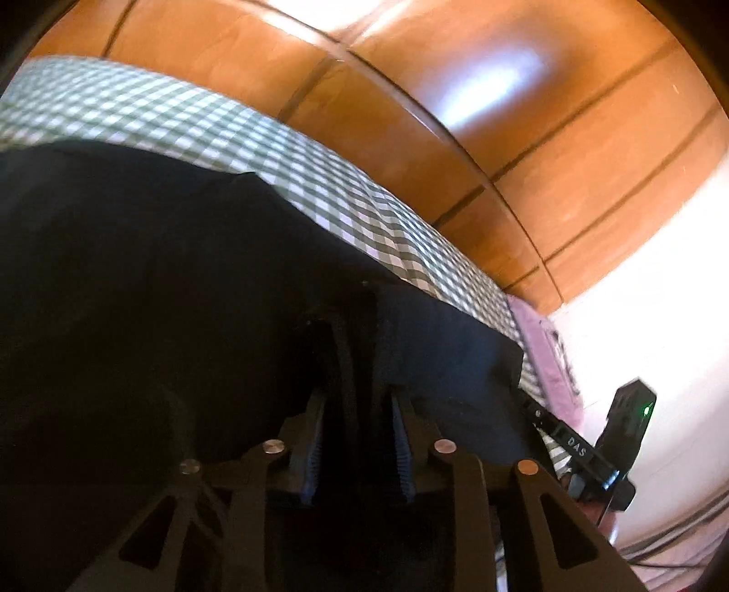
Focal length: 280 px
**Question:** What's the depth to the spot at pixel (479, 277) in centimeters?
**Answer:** approximately 56.6 cm

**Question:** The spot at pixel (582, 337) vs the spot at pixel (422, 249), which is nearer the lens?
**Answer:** the spot at pixel (422, 249)

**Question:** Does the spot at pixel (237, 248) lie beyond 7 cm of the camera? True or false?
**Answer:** true

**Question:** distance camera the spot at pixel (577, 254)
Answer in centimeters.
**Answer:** approximately 68.2 cm

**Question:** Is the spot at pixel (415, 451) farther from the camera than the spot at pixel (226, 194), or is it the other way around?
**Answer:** the spot at pixel (226, 194)

